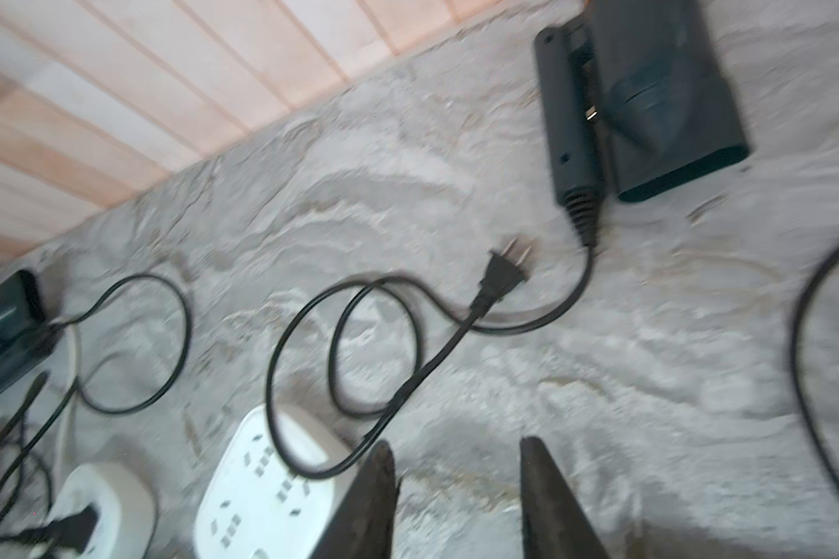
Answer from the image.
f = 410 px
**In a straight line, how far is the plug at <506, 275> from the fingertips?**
170 mm

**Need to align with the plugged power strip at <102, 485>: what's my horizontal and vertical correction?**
Left 288 mm / down 231 mm

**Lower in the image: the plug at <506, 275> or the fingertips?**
The fingertips

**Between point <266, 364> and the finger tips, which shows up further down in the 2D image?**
The finger tips

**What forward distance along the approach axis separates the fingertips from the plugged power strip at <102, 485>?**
143 mm

